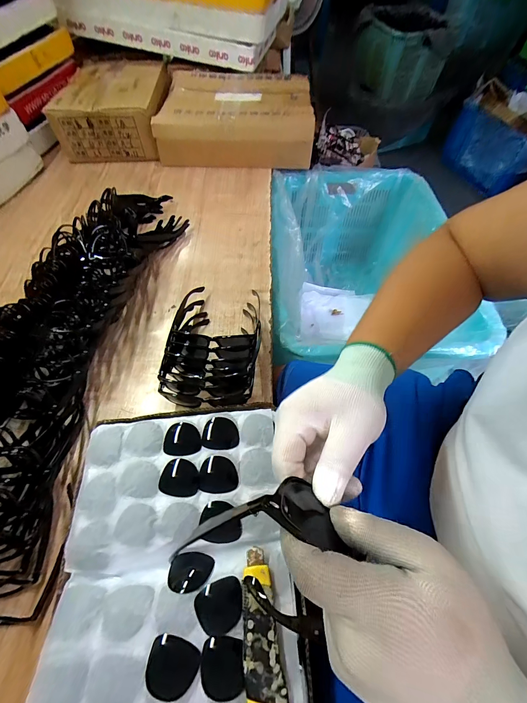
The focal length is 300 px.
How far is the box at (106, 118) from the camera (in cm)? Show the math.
Endpoints: (43, 110), (160, 109)
Real size: about 35.2 cm
Size in pixels = sqrt((160 - 43)^2 + (110 - 109)^2) = 117 px
Depth = focal length * real size / size in pixels = 300 * 35.2 / 117 = 90.3 cm
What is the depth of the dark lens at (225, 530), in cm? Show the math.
Endpoints: (220, 500), (220, 544)
Real size: about 5.5 cm
Size in pixels = 544 - 500 = 44 px
Depth = focal length * real size / size in pixels = 300 * 5.5 / 44 = 37.5 cm
